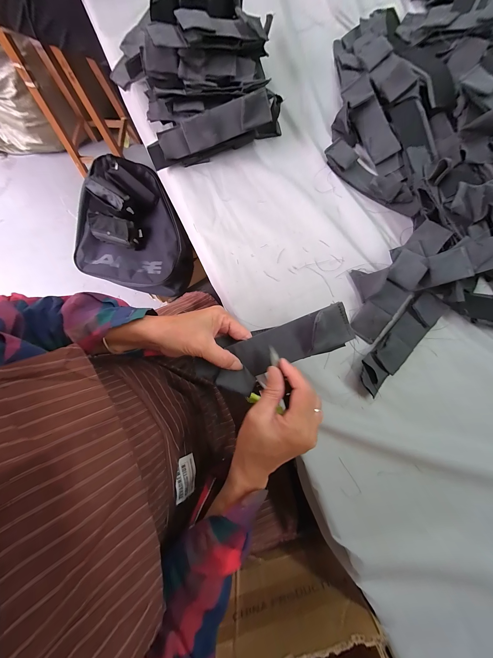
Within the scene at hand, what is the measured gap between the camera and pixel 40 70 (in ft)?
3.21

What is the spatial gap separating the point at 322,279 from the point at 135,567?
0.41 meters

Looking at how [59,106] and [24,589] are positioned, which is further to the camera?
[59,106]

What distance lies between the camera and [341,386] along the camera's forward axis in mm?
354

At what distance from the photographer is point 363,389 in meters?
0.36

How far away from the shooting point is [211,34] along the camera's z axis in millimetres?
369

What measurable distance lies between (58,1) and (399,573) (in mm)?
1490

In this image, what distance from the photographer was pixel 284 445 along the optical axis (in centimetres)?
22.0

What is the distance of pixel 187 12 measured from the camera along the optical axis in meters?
0.36

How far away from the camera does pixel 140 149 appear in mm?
1340

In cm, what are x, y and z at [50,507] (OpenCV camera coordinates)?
(-12.5, 11.4, 14.8)

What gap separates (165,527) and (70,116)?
5.589 feet

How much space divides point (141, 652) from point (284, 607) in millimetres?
275

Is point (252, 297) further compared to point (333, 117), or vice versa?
point (333, 117)

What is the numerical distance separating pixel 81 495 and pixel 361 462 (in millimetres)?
340

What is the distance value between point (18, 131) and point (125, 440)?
1818 millimetres

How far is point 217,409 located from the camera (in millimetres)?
451

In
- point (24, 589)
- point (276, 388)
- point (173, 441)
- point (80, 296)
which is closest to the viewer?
point (24, 589)

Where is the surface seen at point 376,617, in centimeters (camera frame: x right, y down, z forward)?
(16.8, 37.2, 30.0)

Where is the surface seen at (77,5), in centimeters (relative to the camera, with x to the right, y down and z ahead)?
(-47.7, -91.1, 65.2)

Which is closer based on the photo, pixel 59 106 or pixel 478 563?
pixel 478 563

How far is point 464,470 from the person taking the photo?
32.7cm

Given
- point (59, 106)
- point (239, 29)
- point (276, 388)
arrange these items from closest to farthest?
point (276, 388) < point (239, 29) < point (59, 106)
